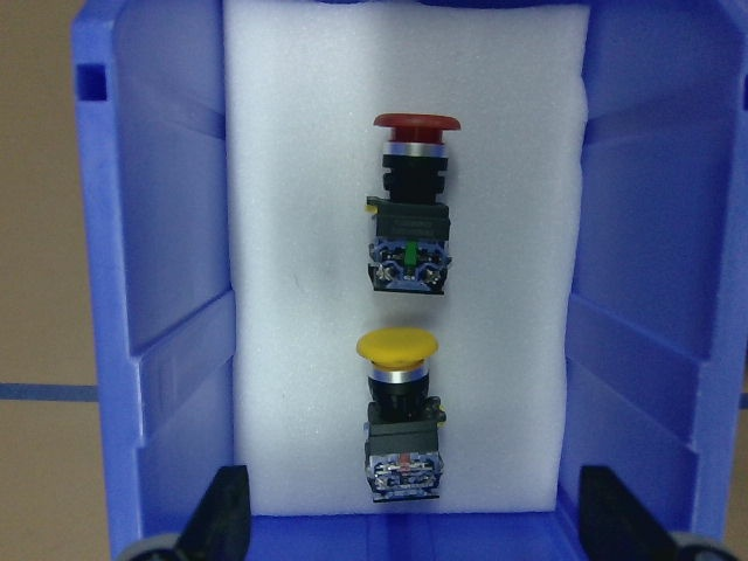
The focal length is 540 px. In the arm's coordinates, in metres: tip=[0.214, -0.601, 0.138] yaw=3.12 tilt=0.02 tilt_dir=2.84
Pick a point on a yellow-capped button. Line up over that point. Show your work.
Yellow-capped button: at (397, 399)
Going straight down, the gripper lands at: (402, 385)
Gap right in the picture ≈ -0.003 m
Gap up in the picture ≈ -0.006 m
Picture right, in the arm's axes = (cos(yaw), sin(yaw)) = (cos(3.12), sin(3.12)) = (-1.000, 0.022)
Picture up, in the arm's axes = (-sin(yaw), cos(yaw)) = (-0.022, -1.000)
Move = gap right × picture right + gap up × picture up = -0.003 × (-1.000, 0.022) + (-0.006) × (-0.022, -1.000) = (0.003, 0.006) m
New position = tip + move = (0.214, -0.601) + (0.003, 0.006) = (0.217, -0.595) m
Distance to move = √(0.003² + 0.006²) = 0.007 m
Already lined up (within 0.02 m)? 0.007 < 0.02, so yes
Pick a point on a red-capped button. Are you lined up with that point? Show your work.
Red-capped button: at (411, 199)
Going straight down, the gripper lands at: (402, 385)
Gap right in the picture ≈ 0.005 m
Gap up in the picture ≈ 0.084 m
Picture right, in the arm's axes = (cos(yaw), sin(yaw)) = (cos(3.12), sin(3.12)) = (-1.000, 0.022)
Picture up, in the arm's axes = (-sin(yaw), cos(yaw)) = (-0.022, -1.000)
Move = gap right × picture right + gap up × picture up = 0.005 × (-1.000, 0.022) + 0.084 × (-0.022, -1.000) = (-0.007, -0.084) m
New position = tip + move = (0.214, -0.601) + (-0.007, -0.084) = (0.207, -0.685) m
Distance to move = √((-0.007)² + (-0.084)²) = 0.084 m
Lined up (within 0.02 m)? 0.084 ≥ 0.02, so no
